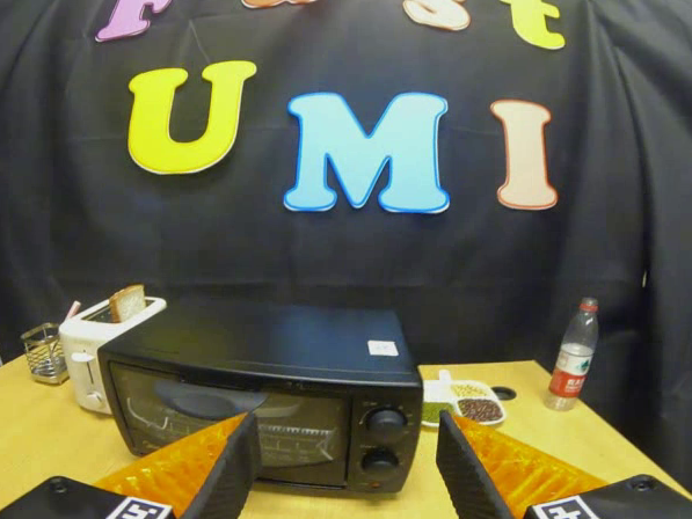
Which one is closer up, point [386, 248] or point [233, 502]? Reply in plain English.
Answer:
Point [233, 502] is in front.
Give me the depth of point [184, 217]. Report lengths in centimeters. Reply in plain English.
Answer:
That's 77.8 centimetres.
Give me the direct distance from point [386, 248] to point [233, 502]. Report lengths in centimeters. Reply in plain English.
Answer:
Roughly 74.0 centimetres.
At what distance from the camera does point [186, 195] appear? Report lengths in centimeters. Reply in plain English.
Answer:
Roughly 77.6 centimetres from the viewpoint.
